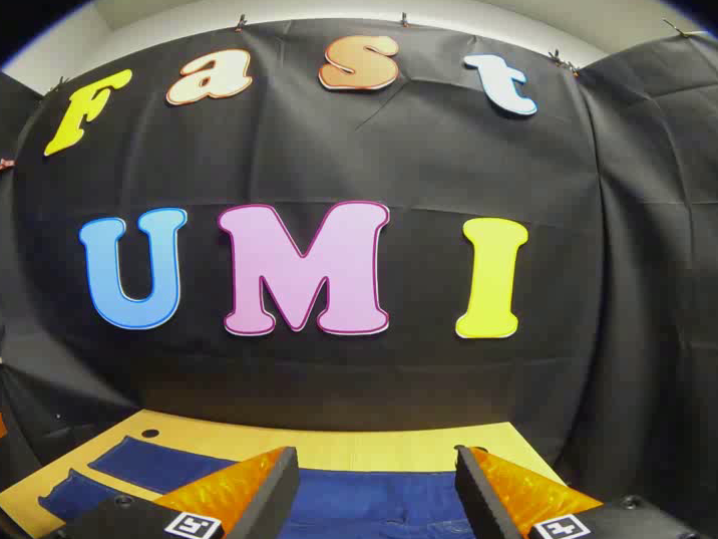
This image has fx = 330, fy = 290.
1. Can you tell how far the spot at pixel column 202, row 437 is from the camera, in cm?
64.9 centimetres
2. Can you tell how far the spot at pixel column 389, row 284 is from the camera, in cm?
69.3 centimetres
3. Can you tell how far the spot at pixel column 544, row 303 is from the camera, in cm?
71.4 centimetres
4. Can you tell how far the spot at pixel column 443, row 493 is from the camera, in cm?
45.0 centimetres
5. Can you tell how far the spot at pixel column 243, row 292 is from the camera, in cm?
68.1 centimetres
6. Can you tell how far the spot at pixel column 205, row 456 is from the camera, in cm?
56.0 centimetres
